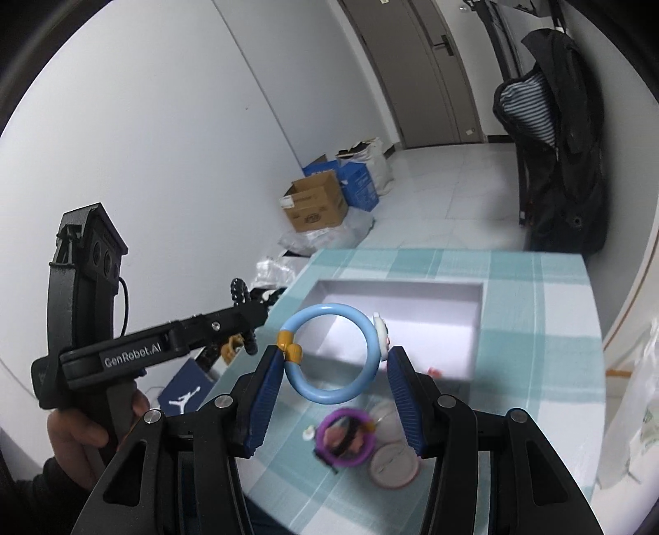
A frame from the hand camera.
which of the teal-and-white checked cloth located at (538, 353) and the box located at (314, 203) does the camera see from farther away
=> the box
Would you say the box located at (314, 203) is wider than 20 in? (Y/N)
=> N
